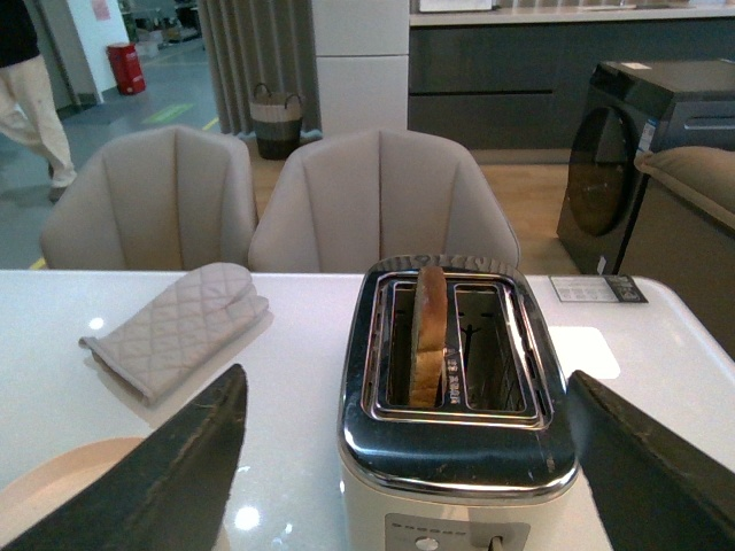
(1) What's the z-distance of the bread at pixel column 428, row 333 from the camera (m)?
Solution: 0.314 meters
(2) Distance between the bread at pixel column 428, row 333 and the point at column 431, row 202 please
(in m)
Solution: 0.627 meters
(3) Estimate the camera's range to the point at column 652, row 404. (in m)
Solution: 0.541 meters
(4) What depth does the camera see the point at column 431, row 202 at (m)?
Solution: 0.905 meters
